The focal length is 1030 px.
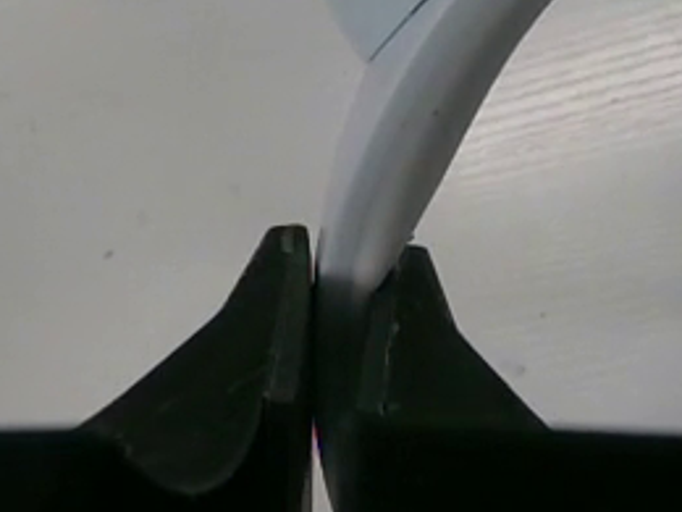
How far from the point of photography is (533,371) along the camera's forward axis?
36.6 cm

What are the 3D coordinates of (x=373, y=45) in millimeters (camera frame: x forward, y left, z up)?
(122, -4, 25)

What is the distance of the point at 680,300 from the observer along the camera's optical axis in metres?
0.336

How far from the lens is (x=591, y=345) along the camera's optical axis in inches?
13.94

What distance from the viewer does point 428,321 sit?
0.110 m

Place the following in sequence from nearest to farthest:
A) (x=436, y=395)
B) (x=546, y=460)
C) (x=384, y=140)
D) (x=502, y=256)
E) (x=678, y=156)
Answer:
(x=546, y=460), (x=436, y=395), (x=384, y=140), (x=678, y=156), (x=502, y=256)

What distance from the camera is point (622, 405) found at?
352 millimetres

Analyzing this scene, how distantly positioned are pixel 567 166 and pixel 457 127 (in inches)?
9.35

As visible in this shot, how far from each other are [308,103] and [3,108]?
164 millimetres

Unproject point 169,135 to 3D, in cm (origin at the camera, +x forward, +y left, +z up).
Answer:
(43.2, 7.1, 5.1)

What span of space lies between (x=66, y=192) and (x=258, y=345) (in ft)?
1.267

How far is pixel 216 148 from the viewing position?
42.1 centimetres

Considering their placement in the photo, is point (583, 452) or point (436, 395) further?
point (436, 395)

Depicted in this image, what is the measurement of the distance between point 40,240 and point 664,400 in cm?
28.4

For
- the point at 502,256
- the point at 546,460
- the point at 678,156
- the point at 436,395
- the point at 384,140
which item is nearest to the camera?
the point at 546,460

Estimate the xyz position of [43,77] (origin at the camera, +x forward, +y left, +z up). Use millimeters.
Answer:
(463, 133, 80)

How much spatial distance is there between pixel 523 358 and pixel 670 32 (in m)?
0.124

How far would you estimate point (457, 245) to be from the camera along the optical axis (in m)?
0.373

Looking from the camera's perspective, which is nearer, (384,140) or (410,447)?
(410,447)

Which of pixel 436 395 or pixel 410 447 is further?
pixel 436 395

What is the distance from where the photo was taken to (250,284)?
11.7cm

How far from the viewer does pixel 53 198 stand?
47.0 centimetres

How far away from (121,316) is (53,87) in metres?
0.106
